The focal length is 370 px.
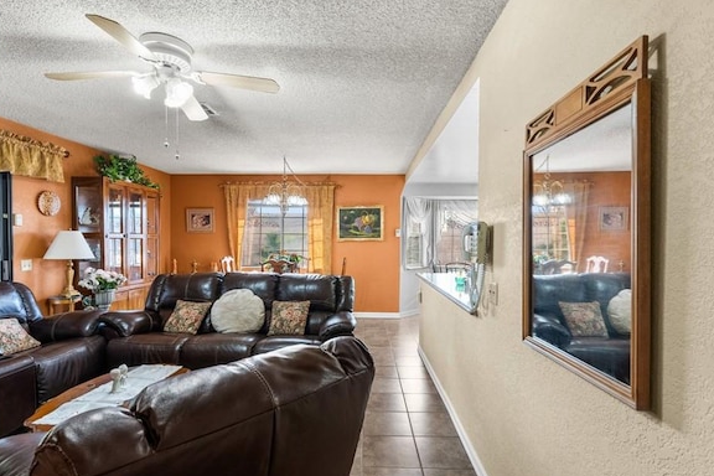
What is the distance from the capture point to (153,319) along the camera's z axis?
3609 millimetres

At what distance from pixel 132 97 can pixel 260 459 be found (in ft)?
10.5

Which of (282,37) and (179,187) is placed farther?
(179,187)

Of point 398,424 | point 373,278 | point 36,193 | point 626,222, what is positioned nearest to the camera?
point 626,222

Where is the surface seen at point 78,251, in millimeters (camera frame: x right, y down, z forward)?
(-2909, 137, 3765)

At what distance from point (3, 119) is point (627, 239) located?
4.89 metres

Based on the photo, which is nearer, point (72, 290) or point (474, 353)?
point (474, 353)

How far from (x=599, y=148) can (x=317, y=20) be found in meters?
1.50

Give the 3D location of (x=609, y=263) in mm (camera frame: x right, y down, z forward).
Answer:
(655, 67, 981)

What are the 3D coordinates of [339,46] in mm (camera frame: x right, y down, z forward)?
(-107, -1120, 2172)

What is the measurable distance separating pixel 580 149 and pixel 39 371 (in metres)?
3.46

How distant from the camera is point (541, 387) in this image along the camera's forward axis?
1.38 m

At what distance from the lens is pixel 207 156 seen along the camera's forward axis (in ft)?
16.7

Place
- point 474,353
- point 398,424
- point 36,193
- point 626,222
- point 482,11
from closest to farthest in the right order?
point 626,222
point 482,11
point 474,353
point 398,424
point 36,193

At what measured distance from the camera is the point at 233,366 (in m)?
0.89

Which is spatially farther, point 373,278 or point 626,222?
point 373,278

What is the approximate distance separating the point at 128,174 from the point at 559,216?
520 centimetres

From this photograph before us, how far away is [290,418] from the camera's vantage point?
86 cm

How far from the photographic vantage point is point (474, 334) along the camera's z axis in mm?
2258

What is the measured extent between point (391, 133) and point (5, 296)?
374 cm

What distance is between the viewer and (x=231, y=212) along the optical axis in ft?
21.1

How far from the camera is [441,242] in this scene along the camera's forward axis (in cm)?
682

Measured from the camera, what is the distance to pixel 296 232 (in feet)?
21.3
